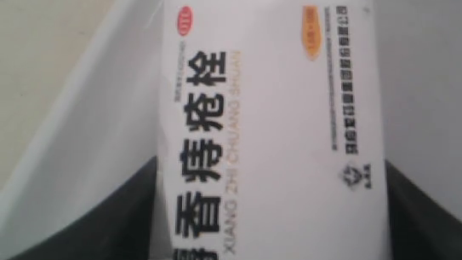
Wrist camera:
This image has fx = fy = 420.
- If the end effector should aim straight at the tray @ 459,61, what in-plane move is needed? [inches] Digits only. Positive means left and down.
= -2.4, -1.0
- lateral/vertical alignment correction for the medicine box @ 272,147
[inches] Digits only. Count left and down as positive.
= 0.0, -0.9
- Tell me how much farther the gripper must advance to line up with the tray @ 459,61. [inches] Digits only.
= 1.3
